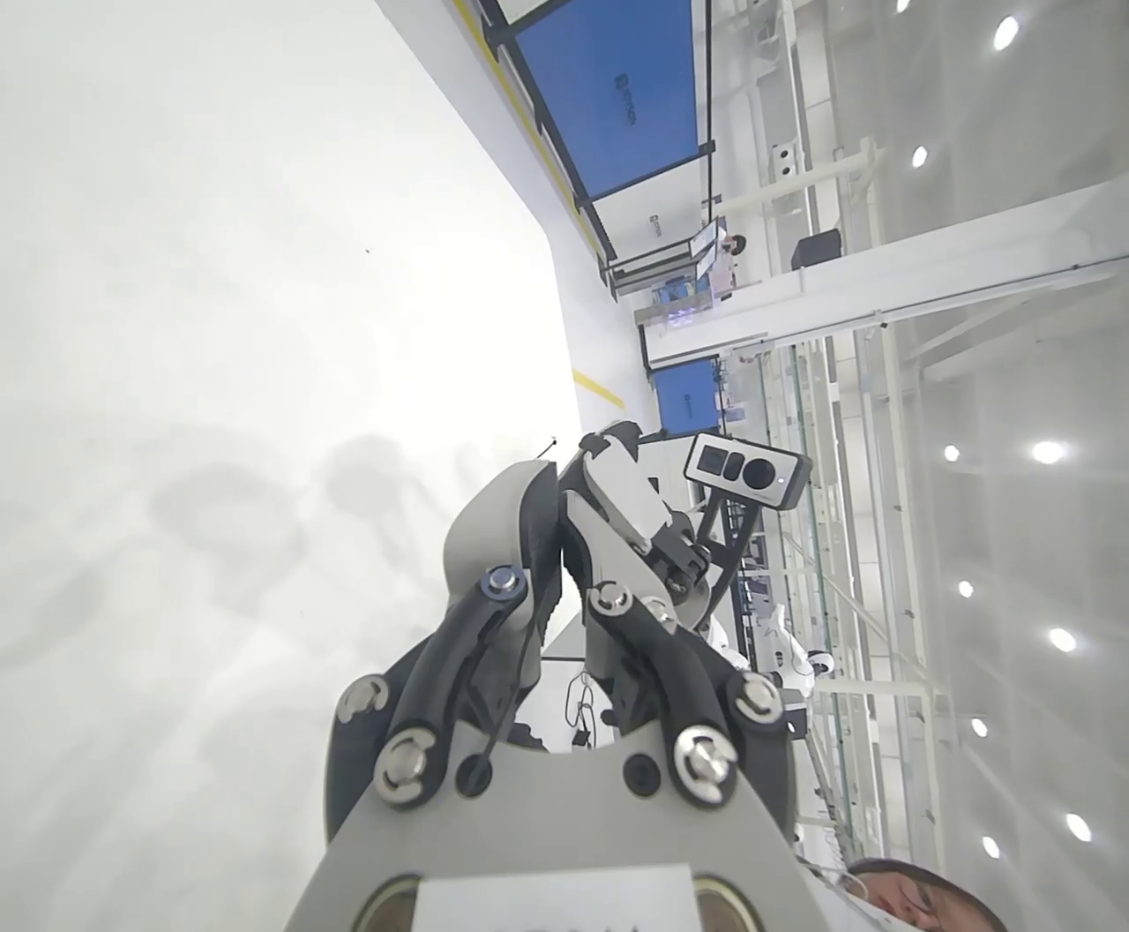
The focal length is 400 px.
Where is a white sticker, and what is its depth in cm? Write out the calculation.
Pixel: (632, 898)
Opposite edges: (417, 898), (694, 898)
Size in the image = 694 - 417 = 277 px
Physical size ~ 3.4 cm
Depth = focal length * physical size / size in the image = 400 * 3.4 / 277 = 4.9 cm
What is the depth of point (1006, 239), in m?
2.13
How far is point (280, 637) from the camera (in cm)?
19.1
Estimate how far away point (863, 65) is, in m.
3.31
